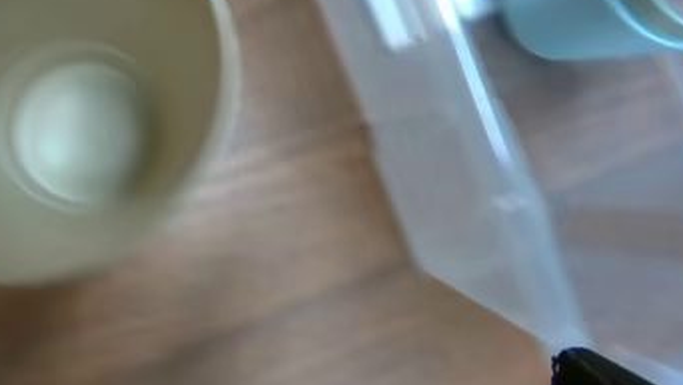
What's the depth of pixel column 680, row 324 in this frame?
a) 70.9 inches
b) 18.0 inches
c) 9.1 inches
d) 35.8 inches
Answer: c) 9.1 inches
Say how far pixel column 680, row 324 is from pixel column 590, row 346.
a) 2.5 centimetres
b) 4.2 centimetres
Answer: b) 4.2 centimetres
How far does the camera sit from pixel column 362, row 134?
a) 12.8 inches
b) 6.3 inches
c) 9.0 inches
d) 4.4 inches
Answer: a) 12.8 inches
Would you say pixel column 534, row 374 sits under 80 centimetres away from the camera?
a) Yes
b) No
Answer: a) Yes
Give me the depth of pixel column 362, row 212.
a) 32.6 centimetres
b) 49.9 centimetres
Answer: a) 32.6 centimetres
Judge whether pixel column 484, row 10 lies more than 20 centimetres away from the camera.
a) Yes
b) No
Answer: a) Yes
